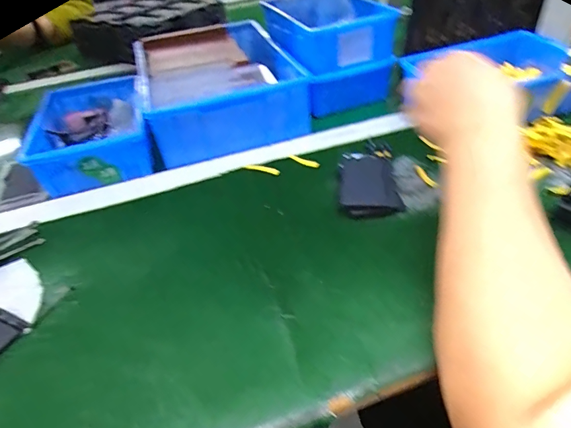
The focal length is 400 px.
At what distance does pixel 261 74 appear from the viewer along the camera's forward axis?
54.4 cm

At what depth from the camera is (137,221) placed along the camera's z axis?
0.44 metres

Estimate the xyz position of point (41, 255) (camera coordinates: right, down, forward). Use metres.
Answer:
(-0.251, 0.043, 0.408)

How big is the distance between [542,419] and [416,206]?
24.0 cm

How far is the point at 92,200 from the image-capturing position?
1.597 feet

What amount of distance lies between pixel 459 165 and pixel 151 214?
1.033 ft

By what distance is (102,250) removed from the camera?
16.00 inches

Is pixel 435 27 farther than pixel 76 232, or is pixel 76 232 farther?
pixel 435 27

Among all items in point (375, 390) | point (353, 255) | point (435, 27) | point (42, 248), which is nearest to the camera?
point (375, 390)

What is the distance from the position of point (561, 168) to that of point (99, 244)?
19.91 inches

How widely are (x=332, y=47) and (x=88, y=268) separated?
0.40m

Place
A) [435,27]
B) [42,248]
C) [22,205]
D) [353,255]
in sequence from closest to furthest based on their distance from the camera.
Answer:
[353,255], [42,248], [22,205], [435,27]

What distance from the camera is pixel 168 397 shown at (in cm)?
28.1

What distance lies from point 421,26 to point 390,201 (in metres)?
0.29

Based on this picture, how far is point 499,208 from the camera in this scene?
27.5 cm

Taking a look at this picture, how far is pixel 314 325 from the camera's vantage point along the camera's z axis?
0.31 metres

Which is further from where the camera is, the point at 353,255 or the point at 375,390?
the point at 353,255

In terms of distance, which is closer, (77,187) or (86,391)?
(86,391)

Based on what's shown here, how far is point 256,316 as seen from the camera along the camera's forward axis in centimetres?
32.4

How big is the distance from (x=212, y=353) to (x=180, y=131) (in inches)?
10.79

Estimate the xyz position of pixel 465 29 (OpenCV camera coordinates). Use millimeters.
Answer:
(252, -259, 556)

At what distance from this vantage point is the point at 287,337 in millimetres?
305

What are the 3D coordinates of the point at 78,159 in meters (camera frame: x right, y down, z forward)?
(-0.235, -0.062, 0.451)
